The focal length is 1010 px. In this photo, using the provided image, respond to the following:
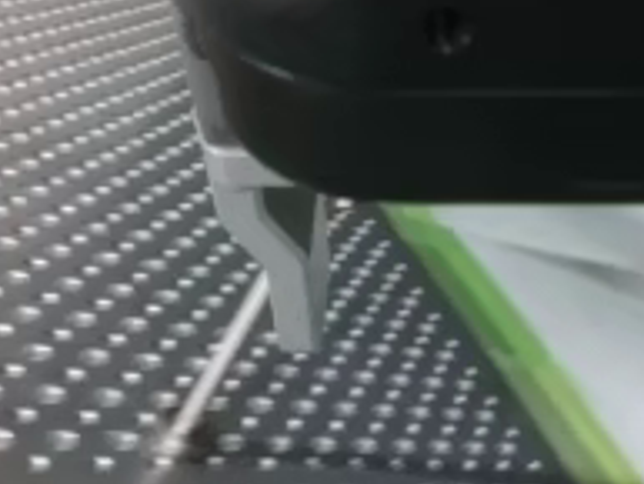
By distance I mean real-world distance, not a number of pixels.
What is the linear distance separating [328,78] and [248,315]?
238 mm

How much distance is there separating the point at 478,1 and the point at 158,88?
20.21 inches

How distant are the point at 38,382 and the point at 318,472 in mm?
101

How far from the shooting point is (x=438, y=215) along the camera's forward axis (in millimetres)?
621

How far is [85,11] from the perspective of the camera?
61.8cm

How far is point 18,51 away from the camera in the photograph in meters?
0.532

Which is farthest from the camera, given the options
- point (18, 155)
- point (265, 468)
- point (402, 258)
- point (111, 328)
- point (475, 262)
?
point (475, 262)

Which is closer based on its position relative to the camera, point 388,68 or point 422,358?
point 388,68

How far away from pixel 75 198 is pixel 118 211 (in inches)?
0.74

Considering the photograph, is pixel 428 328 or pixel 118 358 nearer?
pixel 118 358

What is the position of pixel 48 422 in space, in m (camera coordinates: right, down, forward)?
(-0.085, 0.057, 0.327)

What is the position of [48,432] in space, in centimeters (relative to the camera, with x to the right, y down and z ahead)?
(-8.4, 5.9, 32.3)

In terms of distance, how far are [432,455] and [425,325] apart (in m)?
0.100

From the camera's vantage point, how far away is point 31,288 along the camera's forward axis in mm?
378

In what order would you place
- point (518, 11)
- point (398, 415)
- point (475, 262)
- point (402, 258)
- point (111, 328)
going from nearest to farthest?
point (518, 11) → point (111, 328) → point (398, 415) → point (402, 258) → point (475, 262)

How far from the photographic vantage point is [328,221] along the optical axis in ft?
1.769

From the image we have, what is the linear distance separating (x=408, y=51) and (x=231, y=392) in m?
0.311

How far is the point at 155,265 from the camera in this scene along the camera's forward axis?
1.408ft

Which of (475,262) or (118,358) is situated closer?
(118,358)

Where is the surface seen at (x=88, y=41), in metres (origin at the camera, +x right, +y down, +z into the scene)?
(-0.128, -0.110, 0.583)

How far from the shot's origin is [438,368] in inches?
18.38

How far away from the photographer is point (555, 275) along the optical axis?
0.641 meters

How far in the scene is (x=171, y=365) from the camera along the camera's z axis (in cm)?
37.8
